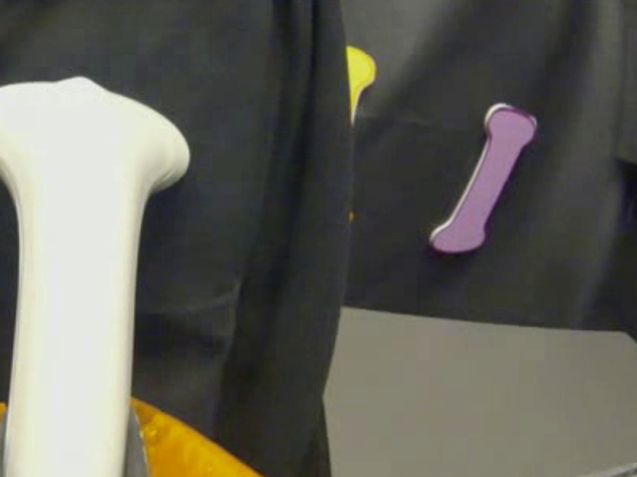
Question: how far apart the white garment steamer at <72, 291> and the grey cabinet at <474, 418>
(1) 0.836 m
(2) 0.183 m
(3) 0.391 m
(4) 1.786 m
Answer: 3

Question: What is the distance between the point at <331, 442> and the point at <478, 410>, measured point to point?
(1) 0.019 m
(2) 0.038 m
(3) 0.145 m
(4) 0.074 m
Answer: 3

Question: Estimate the camera's range to the white garment steamer at <72, 291>.
(1) 0.116 m
(2) 0.075 m
(3) 0.179 m
Answer: 1

Question: Could you work out the distance between the point at <391, 340> and the point at <31, 319>?
(1) 0.213 m
(2) 0.103 m
(3) 0.441 m
Answer: 3

Question: How far from the camera would you say the grey cabinet at <474, 418> is?
(1) 0.588 m
(2) 0.278 m
(3) 0.404 m
Answer: 3

Question: Which of the point at <401, 88> and the point at <197, 51> is the camera farther from?
(1) the point at <401, 88>
(2) the point at <197, 51>
Answer: 1

Question: How far is the point at <331, 442> from where the picture was taken?
(1) 0.223 m
(2) 0.361 m
Answer: 2

Question: Next: depth of the point at <391, 340> minus depth of the point at <31, 319>.
(1) 0.214 m
(2) 0.404 m
Answer: 2

